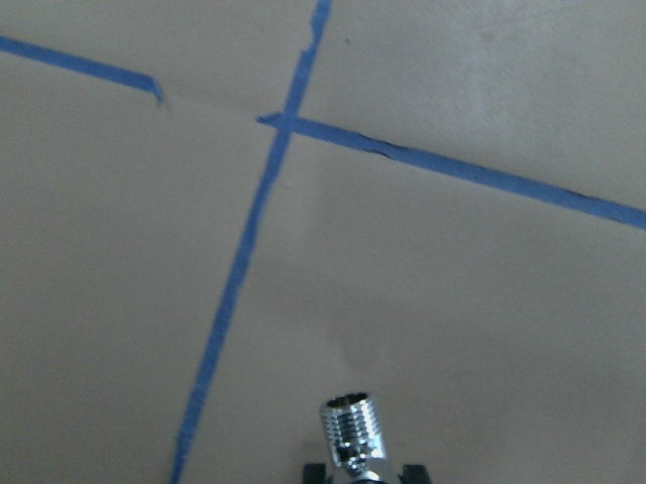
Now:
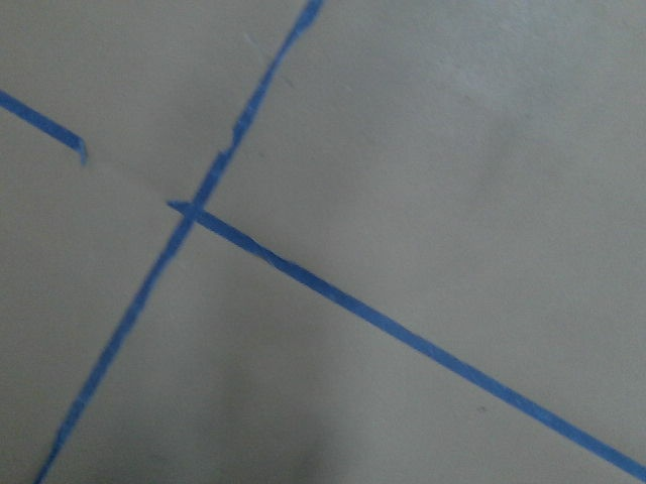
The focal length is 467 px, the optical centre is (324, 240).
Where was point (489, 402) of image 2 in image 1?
out of view
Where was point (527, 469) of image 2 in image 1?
out of view
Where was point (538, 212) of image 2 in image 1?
out of view
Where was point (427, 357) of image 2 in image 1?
out of view
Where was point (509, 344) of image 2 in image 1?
out of view
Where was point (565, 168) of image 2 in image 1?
out of view
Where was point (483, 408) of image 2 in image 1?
out of view
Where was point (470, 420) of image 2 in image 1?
out of view
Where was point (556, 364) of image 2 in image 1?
out of view
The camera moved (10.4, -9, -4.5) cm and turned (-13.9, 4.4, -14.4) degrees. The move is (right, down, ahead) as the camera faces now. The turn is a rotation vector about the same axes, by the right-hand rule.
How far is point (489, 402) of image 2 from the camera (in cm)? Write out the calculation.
Match in image 1: out of view, so can't triangulate
Depth by eye ≈ 31.9 cm
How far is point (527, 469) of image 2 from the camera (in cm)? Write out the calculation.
Match in image 1: out of view, so can't triangulate
Depth by eye ≈ 32.2 cm
